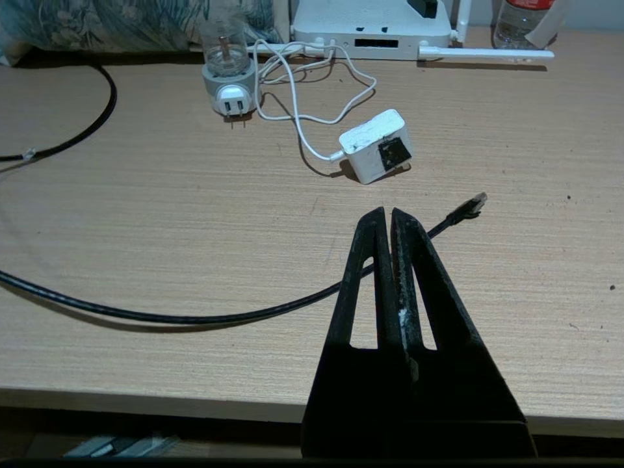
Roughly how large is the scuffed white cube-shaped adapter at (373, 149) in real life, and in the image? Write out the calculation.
Actual size ≈ 5.9 cm
Endpoints: (349, 163), (407, 132)
Apparent size = √((407 - 349)² + (163 - 132)²) = 66 px
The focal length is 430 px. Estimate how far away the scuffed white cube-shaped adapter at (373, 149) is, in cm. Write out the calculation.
Distance from the camera = focal length × actual size / apparent size = 430 × 5.9 / 66 = 38.4 cm
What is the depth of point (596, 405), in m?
0.27
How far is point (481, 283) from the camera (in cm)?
33.0
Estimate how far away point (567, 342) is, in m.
0.30
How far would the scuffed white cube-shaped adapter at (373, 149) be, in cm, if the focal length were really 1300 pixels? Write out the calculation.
Distance from the camera = focal length × actual size / apparent size = 1300 × 5.9 / 66 = 116.2 cm
